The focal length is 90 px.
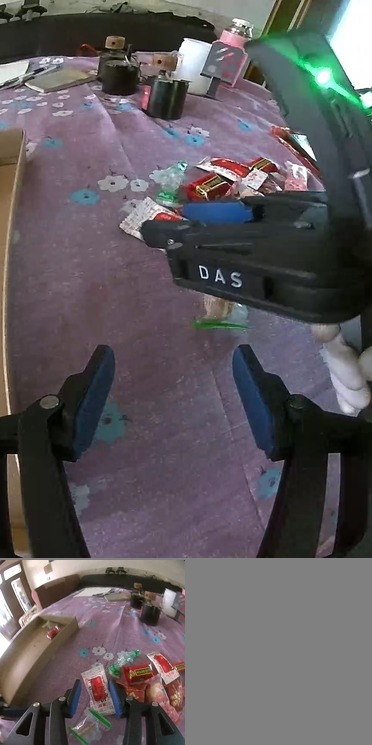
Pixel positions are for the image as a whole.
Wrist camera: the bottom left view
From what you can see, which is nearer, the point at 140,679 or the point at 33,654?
the point at 140,679

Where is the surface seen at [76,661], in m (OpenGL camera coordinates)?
(-0.031, -0.018, -0.168)

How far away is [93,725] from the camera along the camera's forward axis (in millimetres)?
96

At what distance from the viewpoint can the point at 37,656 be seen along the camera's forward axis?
0.19 m

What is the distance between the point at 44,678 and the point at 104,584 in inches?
58.97

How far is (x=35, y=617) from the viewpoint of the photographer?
35.6 cm

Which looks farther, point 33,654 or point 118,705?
point 33,654

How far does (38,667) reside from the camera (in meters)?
0.15

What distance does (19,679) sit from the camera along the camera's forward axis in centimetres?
15.8

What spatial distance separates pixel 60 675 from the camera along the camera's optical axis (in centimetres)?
15.6

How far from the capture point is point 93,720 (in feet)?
0.33

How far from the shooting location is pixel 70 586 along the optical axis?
1.24m

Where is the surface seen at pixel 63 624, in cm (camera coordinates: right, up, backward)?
(-8.5, 8.4, -24.2)

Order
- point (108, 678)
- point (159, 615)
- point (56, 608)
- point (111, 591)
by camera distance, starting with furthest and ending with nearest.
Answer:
point (111, 591) > point (56, 608) > point (159, 615) > point (108, 678)

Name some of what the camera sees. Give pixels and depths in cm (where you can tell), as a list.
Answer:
- red printed panel (99, 689): 11.0 cm
- clear bag (89, 725)

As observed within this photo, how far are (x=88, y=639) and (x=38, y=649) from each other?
137 mm

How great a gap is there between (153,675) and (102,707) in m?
0.09

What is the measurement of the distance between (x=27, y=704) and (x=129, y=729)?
0.19 meters
